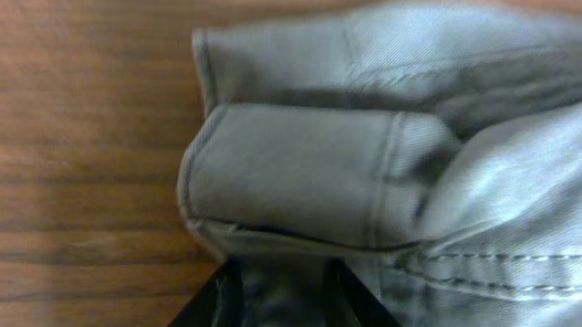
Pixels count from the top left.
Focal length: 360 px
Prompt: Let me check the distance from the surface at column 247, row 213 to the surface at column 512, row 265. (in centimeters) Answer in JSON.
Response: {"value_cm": 9.0}

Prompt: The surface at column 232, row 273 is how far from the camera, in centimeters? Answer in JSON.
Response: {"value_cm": 8.9}

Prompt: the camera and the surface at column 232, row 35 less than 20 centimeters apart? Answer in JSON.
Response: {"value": true}

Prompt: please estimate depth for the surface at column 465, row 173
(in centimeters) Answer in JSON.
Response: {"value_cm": 12.0}

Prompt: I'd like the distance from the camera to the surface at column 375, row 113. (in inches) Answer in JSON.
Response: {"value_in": 4.7}

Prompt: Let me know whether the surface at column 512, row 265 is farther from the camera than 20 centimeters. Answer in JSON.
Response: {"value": false}

